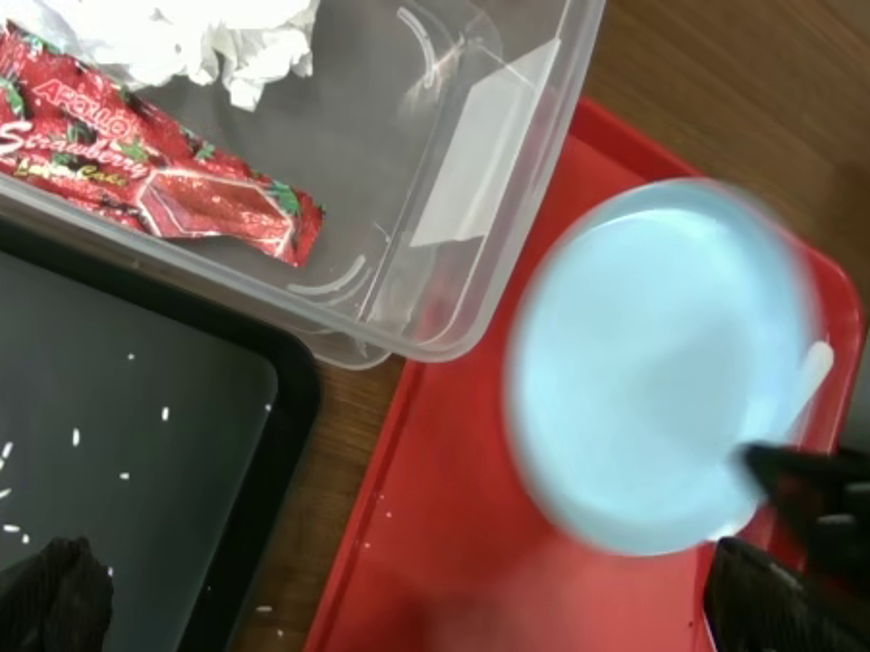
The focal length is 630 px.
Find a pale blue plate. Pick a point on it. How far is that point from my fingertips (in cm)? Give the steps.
Where the fingertips would meet: pixel (401, 570), depth ≈ 9.5 cm
Pale blue plate: pixel (662, 336), depth ≈ 34.0 cm
Forward = object depth - fingertip depth = 34.0 - 9.5 = 24.5 cm
Right of the fingertips ≈ 13.9 cm
Down from the fingertips ≈ -4.1 cm
Distance = √(forward² + right² + down²) = √(24.5² + 13.9² + (-4.1)²) = 28.5 cm
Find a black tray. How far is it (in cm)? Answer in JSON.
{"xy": [70, 311], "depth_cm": 24.7}
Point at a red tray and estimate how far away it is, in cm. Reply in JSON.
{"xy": [469, 598], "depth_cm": 31.6}
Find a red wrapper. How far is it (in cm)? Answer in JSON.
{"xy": [53, 126], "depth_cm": 23.4}
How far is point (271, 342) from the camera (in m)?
0.270
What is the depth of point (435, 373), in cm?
30.7
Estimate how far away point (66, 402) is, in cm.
24.7
